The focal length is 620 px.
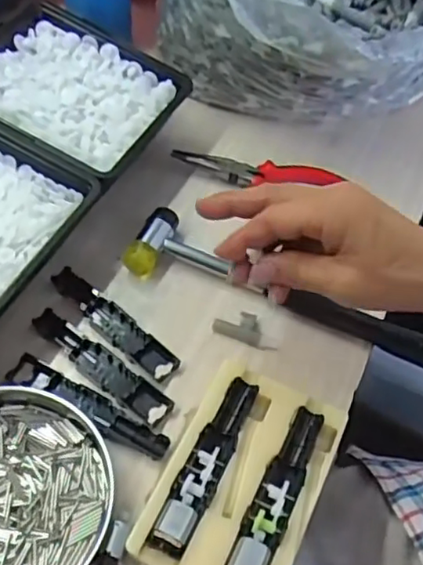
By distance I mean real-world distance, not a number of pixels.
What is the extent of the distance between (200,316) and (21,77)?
0.25 meters

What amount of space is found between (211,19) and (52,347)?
11.75 inches

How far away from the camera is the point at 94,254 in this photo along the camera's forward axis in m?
0.49

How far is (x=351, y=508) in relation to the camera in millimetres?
450

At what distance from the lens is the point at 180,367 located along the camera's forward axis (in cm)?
43.1

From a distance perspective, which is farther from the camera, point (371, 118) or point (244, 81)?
point (371, 118)

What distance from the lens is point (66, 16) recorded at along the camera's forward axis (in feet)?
1.81

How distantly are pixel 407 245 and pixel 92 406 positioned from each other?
22.6 cm

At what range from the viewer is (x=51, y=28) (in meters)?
0.55

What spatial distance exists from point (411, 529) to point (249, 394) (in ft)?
0.53

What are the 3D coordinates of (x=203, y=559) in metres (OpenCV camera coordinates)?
(-0.005, 0.156, 0.341)

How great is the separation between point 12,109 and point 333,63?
25.0 centimetres

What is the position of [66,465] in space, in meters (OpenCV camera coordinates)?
(-0.091, 0.114, 0.380)

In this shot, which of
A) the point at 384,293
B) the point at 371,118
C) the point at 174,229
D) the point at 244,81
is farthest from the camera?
the point at 371,118

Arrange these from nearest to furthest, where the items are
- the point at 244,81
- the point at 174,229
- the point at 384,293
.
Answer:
the point at 384,293, the point at 174,229, the point at 244,81

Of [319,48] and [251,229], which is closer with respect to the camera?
[251,229]

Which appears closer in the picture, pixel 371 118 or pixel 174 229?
pixel 174 229

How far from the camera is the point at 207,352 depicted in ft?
1.45

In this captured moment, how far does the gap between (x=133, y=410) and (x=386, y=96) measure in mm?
369

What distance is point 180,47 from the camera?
1.899 feet

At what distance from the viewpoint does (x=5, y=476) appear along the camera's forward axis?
37.4 cm

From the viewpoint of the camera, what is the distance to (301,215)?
353mm

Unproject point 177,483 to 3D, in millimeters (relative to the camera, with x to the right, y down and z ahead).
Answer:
(-20, 120, 364)
